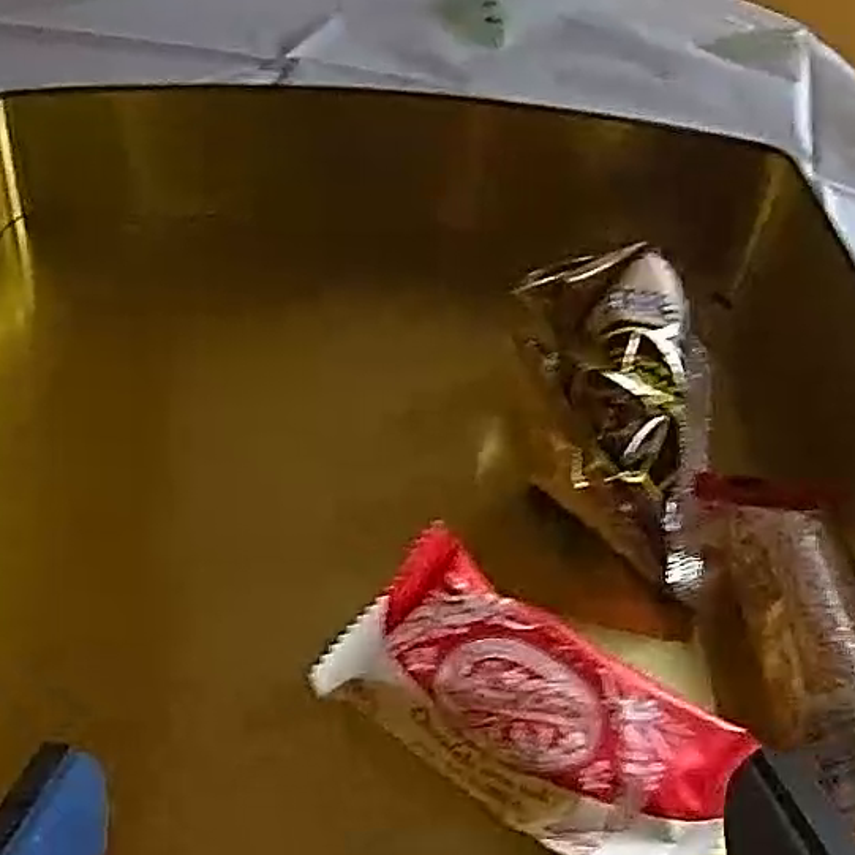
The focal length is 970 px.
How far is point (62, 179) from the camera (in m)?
0.309
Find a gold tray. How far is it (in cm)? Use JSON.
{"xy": [152, 378], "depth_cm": 27.6}
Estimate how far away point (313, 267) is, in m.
0.312
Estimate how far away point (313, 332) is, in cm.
29.2
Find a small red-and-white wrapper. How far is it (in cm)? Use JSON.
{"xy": [564, 742], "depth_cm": 18.7}
